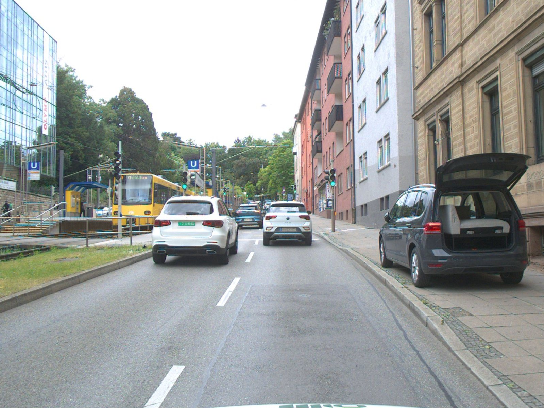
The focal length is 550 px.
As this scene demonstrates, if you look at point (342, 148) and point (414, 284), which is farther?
point (342, 148)

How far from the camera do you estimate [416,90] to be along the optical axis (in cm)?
1908

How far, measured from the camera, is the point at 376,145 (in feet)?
86.3

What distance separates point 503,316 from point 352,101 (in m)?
27.8

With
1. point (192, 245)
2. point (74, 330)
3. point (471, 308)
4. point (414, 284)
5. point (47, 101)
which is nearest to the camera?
point (74, 330)

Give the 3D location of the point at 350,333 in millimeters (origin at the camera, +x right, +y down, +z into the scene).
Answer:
(937, 1479, 6575)

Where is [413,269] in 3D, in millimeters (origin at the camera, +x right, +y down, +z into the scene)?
(2461, 1084, 9443)

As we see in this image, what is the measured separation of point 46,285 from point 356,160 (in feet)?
80.9

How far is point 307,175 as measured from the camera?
68.8 meters

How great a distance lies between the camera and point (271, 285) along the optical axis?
10.5m

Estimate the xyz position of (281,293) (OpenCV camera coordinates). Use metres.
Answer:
(0.17, 1.47, 9.50)

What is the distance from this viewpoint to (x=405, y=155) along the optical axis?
71.7ft

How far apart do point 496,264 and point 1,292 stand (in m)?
7.52

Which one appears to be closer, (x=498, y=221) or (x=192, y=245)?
(x=498, y=221)

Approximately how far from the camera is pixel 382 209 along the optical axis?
25.4 metres

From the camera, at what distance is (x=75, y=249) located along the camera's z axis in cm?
1807

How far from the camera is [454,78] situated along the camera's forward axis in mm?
15294

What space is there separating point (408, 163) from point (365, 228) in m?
6.15

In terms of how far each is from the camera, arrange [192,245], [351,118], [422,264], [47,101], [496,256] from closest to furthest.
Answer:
[496,256] → [422,264] → [192,245] → [351,118] → [47,101]

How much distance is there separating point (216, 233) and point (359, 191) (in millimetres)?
19682

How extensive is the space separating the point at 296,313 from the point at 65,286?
428cm

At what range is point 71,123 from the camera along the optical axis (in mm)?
67400

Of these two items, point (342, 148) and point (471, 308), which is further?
point (342, 148)
